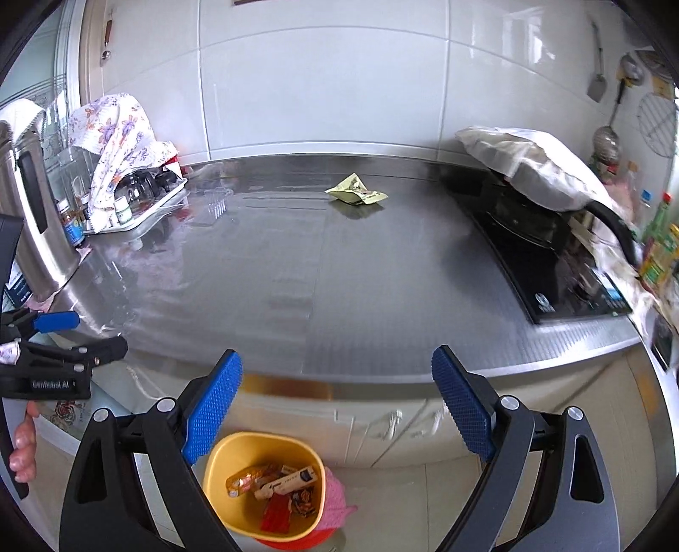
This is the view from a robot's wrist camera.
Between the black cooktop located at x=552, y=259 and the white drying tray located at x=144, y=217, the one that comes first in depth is the black cooktop.
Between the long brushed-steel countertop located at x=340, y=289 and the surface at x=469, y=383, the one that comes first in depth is the surface at x=469, y=383.
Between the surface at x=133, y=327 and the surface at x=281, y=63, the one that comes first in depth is the surface at x=133, y=327.
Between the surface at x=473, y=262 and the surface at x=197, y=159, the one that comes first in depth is the surface at x=473, y=262.
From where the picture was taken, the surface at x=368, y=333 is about 25.0 cm away.
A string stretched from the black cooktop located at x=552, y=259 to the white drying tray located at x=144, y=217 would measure 81.6 cm.
